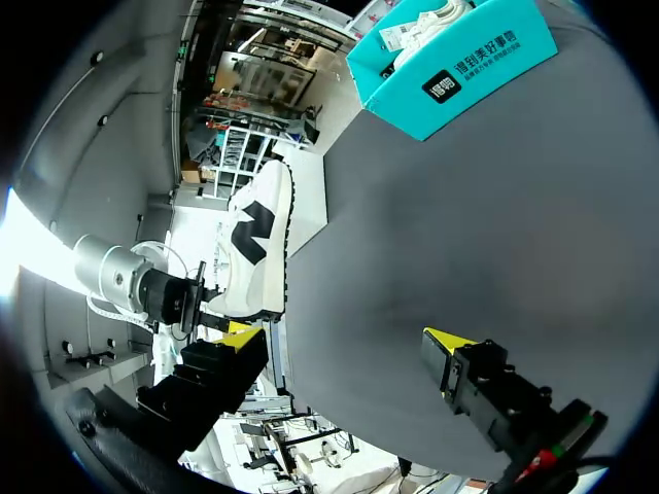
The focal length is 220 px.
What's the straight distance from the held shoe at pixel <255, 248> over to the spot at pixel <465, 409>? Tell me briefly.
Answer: About 30.0 centimeters, straight-line.
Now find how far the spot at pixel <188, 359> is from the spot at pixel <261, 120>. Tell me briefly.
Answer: It's about 370.4 centimeters.
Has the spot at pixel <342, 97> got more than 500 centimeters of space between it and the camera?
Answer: Nope.
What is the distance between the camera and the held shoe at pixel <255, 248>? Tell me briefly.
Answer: The camera is 29.2 centimeters from the held shoe at pixel <255, 248>.
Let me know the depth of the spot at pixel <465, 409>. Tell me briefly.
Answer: It's about 5.5 centimeters away.
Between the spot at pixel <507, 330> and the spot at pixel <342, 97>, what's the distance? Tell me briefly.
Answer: ~326.0 centimeters
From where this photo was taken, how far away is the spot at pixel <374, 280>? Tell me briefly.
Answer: 48.4 centimeters.
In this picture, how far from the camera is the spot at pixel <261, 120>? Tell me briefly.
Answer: Close to 279.3 centimeters.
